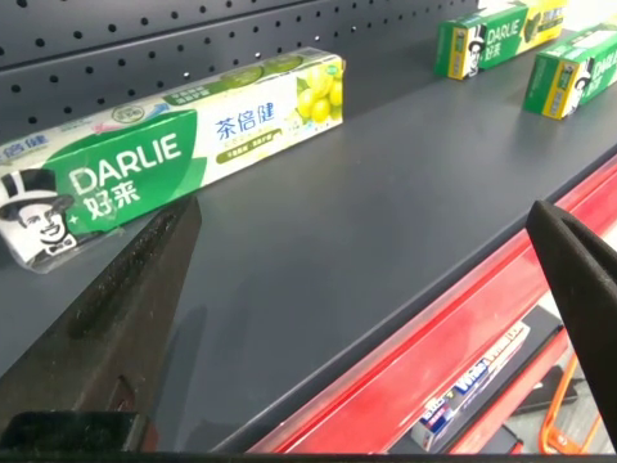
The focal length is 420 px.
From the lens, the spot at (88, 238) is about 23.8 cm away.
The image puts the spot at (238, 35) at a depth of 39.3 cm.
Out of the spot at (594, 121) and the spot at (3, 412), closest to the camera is the spot at (3, 412).
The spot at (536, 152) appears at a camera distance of 29.1 cm.
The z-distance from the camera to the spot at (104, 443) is 6.2 cm.
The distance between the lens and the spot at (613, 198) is 30.2 cm.
